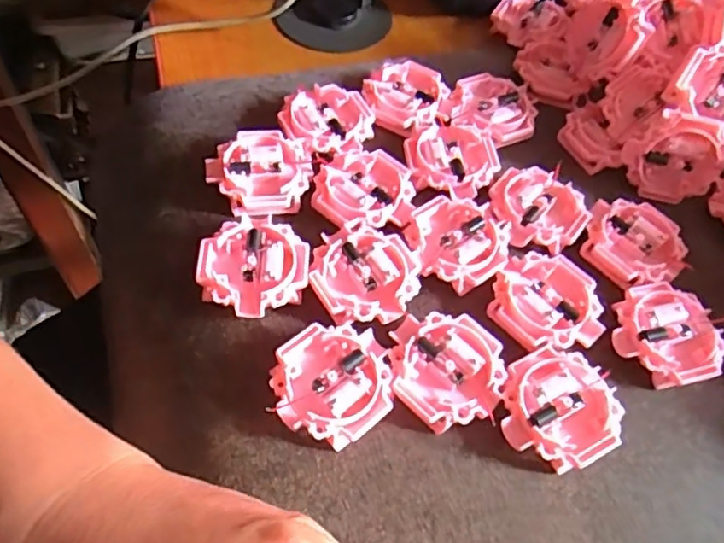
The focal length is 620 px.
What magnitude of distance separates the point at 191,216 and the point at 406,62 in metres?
0.170

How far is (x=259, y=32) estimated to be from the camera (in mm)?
416

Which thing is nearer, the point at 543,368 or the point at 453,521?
the point at 453,521

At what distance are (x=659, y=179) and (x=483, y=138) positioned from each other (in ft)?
0.346

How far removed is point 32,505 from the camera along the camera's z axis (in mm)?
194

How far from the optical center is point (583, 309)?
30.3cm

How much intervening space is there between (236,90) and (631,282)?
25.5cm

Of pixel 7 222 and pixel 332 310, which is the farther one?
pixel 7 222

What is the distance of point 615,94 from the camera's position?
0.371 metres

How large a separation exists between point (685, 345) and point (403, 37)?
0.905ft

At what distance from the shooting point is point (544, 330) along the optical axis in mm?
296

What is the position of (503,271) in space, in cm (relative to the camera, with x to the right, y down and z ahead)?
(7.2, 0.0, 31.5)

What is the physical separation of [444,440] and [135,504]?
0.135m

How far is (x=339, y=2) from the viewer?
432 mm

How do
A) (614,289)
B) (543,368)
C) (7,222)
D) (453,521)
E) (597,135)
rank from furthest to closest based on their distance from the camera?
(7,222), (597,135), (614,289), (543,368), (453,521)

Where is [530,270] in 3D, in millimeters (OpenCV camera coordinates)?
(87, -1, 317)

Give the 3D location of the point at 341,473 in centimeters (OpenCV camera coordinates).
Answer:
(-0.9, 8.6, 26.3)

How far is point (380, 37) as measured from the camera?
43.8 cm

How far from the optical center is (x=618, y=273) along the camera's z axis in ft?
1.060

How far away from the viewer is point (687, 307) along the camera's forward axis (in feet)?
1.024

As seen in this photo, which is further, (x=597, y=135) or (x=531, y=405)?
(x=597, y=135)

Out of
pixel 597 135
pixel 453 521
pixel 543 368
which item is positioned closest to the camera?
pixel 453 521

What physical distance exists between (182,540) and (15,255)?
881mm
